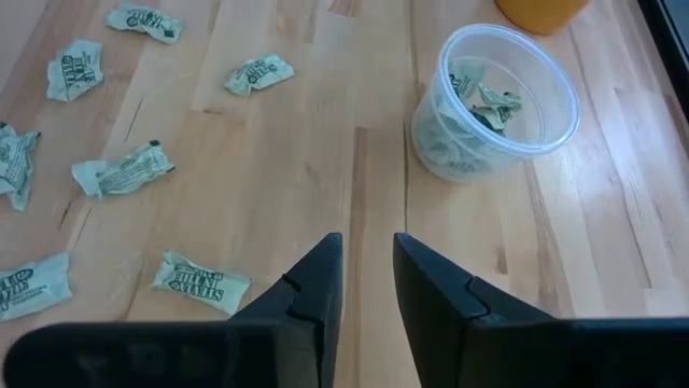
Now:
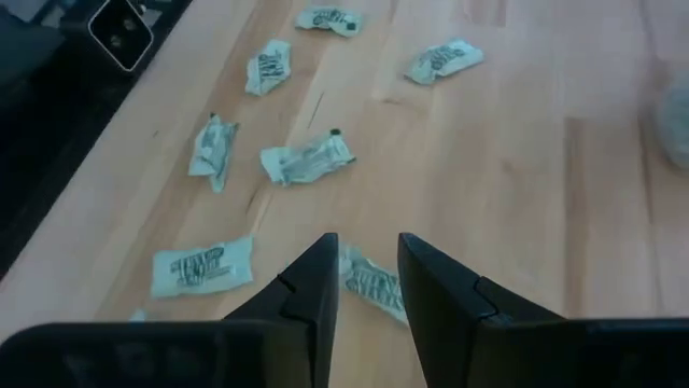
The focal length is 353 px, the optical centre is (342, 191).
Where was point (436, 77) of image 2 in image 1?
[252, 89]
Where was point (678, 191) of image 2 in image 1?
[424, 183]
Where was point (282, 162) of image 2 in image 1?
[98, 175]
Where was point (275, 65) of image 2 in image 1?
[82, 69]
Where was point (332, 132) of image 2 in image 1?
[151, 143]
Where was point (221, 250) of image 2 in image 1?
[29, 271]
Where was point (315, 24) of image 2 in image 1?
[130, 25]
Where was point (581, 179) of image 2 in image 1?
[363, 178]
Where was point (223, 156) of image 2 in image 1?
[24, 171]
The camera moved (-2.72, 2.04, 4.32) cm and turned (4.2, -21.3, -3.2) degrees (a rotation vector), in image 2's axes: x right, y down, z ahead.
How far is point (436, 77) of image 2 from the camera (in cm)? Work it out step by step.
In image 1: (252, 89)
Lens distortion: small
Corrected for the turn = (252, 89) rotated by (-4.2, 21.3, 3.2) degrees = (391, 118)
Shift in x = 391 - 436 = -45 px
Pixels from centre = 391 - 342 = 49 px
Depth = (focal length · move right - pixels from centre · move ahead) / shift = (353 · (-2.72) - 49 · 4.32) / (-45) = (-960.16 - 211.68) / (-45) = -1171.84 / (-45) = 26.0 cm
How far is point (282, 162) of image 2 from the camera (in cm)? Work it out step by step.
In image 1: (98, 175)
Lens distortion: small
Corrected for the turn = (98, 175) rotated by (-4.2, 21.3, 3.2) degrees = (259, 193)
Shift in y = 193 - 162 = 31 px
Pixels from centre = 193 - 191 = 2 px
Depth = (focal length · move down - pixels from centre · move ahead) / shift = (353 · 2.04 - 2 · 4.32) / 31 = (720.12 - 8.64) / 31 = 711.48 / 31 = 23.0 cm
